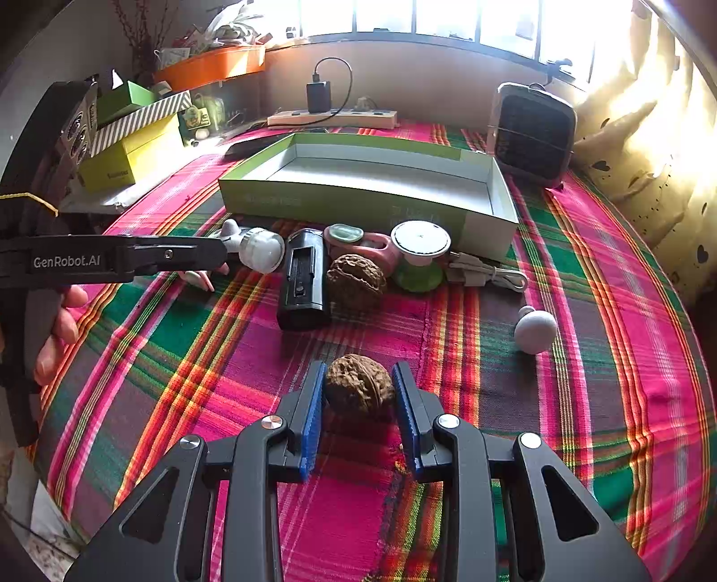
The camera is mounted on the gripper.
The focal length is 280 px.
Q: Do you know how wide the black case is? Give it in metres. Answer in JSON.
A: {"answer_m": 0.024}
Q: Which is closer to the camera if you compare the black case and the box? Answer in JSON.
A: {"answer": "black case"}
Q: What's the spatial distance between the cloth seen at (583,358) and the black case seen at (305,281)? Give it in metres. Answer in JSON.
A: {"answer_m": 0.177}
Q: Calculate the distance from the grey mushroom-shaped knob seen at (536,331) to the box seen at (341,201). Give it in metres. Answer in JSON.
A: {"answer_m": 0.151}
